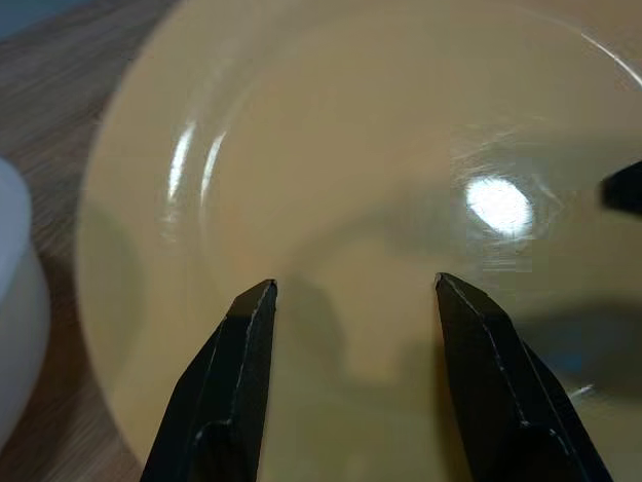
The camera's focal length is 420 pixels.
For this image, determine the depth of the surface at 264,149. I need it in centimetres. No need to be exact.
13 centimetres

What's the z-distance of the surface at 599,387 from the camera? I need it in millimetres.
95 millimetres

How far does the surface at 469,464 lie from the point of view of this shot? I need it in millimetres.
81 millimetres

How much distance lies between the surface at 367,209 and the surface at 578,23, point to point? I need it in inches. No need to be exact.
3 inches

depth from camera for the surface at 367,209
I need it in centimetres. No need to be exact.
12 centimetres

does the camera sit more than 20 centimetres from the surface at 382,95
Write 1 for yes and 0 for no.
0

